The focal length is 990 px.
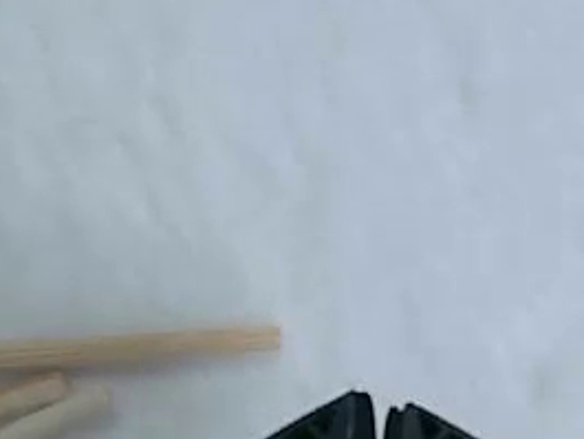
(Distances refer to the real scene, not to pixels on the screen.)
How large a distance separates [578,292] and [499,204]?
0.074ft

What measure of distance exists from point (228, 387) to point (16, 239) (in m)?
0.05

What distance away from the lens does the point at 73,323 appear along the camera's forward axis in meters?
0.20

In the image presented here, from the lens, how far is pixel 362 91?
0.19 metres

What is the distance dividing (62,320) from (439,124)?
8.1cm

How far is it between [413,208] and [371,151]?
1.3cm

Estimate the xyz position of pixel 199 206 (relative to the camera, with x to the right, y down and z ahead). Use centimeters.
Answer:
(-1.7, -0.2, 19.3)

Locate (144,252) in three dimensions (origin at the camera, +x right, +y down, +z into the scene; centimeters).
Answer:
(-2.8, 0.6, 19.5)

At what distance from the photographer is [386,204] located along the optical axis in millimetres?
188

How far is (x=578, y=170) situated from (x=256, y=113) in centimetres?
6.1

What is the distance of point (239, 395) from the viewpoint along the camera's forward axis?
0.19 m

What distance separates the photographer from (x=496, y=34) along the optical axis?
184 millimetres

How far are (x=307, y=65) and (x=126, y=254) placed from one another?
0.05 meters

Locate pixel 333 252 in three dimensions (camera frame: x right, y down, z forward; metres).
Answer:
(0.008, 0.006, 0.189)

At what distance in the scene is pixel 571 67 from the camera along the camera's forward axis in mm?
182

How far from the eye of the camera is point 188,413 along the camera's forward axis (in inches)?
7.62

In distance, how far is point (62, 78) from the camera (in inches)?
7.77

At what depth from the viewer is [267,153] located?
0.19 metres
